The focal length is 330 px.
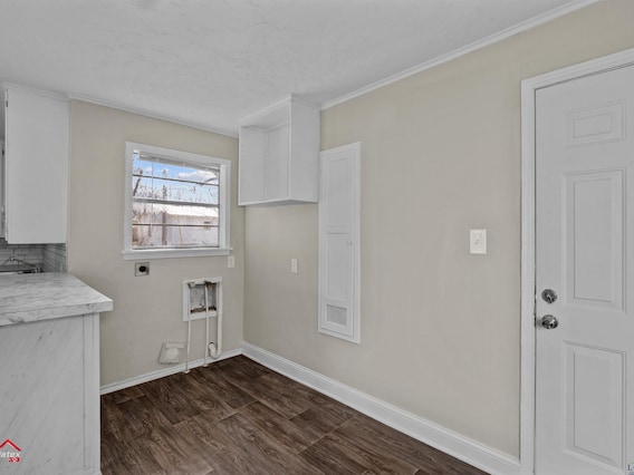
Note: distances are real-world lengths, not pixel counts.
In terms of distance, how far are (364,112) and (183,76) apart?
4.40 ft

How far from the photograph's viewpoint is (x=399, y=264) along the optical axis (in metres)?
2.34

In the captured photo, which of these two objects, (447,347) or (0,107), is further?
(0,107)

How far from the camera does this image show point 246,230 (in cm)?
385

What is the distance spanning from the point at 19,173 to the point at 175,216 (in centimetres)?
122

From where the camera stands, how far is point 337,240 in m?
2.77

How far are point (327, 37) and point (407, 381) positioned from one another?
2241 mm

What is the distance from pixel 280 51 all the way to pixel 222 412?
2.60m

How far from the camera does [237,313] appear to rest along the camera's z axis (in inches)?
150

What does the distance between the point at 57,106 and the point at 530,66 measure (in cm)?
336

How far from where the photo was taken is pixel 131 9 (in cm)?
167

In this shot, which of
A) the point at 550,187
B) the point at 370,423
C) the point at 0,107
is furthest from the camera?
the point at 0,107

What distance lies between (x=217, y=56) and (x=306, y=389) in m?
2.67

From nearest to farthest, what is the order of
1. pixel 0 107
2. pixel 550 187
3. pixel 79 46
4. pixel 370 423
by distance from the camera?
pixel 550 187 → pixel 79 46 → pixel 370 423 → pixel 0 107

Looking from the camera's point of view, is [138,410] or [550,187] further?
[138,410]

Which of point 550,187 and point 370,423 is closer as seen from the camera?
point 550,187

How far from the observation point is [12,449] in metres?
1.58

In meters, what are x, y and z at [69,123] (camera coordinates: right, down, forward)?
(-2.01, -0.93, 2.75)

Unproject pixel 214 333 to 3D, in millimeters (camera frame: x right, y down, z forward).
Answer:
(-1097, 1040, 3609)

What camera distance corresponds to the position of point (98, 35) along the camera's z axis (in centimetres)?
189

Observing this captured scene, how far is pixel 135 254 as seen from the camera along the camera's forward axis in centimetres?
308

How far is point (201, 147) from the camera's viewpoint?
3521mm

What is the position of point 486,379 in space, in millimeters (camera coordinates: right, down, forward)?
(977, 822, 1913)
